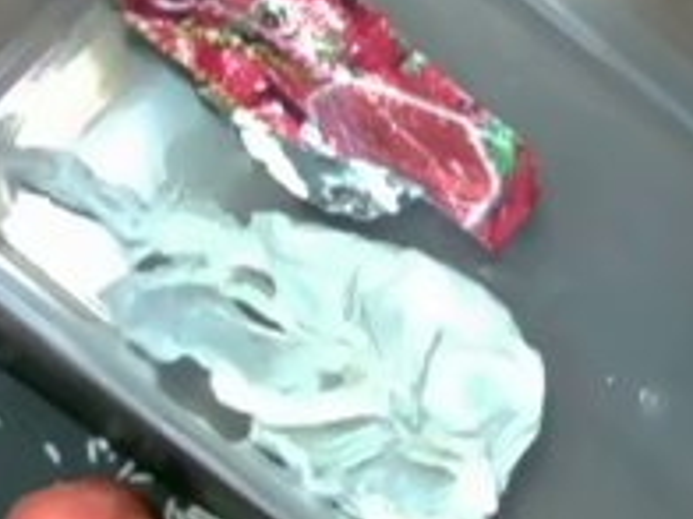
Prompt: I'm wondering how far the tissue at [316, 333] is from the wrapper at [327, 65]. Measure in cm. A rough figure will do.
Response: 9

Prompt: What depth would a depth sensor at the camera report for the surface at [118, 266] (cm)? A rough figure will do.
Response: 34

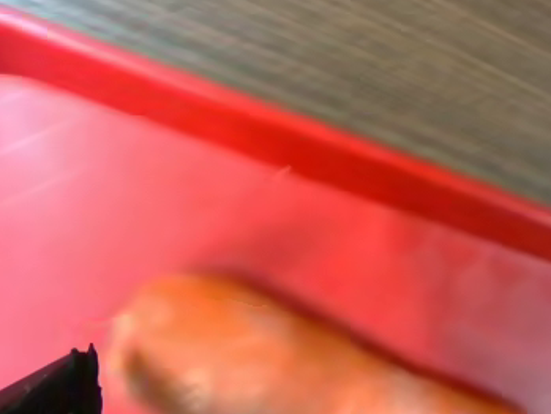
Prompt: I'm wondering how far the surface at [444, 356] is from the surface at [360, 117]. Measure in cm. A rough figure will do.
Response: 8

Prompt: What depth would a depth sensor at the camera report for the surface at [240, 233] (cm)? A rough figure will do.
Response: 15

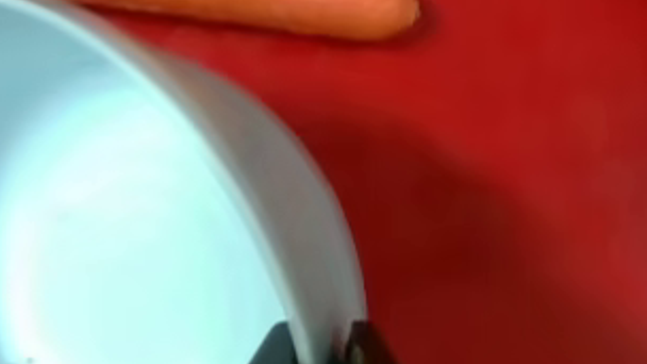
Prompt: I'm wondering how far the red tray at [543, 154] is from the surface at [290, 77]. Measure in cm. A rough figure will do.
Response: 7

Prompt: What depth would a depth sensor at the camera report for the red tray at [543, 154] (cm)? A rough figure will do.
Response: 18

